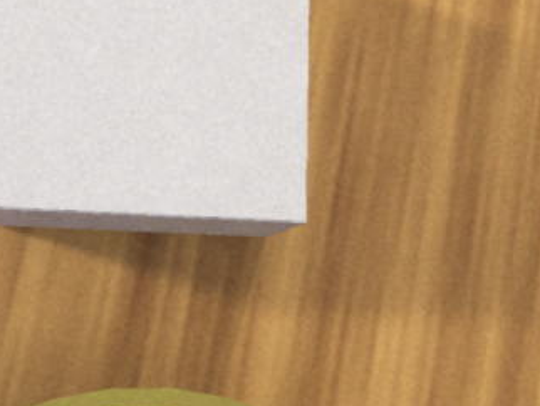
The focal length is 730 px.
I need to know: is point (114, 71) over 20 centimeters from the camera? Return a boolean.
false
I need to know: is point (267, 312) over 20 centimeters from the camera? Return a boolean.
false
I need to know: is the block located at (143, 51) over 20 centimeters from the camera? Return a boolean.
false
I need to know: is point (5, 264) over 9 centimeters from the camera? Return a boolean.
true
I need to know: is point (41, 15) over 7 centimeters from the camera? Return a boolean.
true
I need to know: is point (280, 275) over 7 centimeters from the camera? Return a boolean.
true
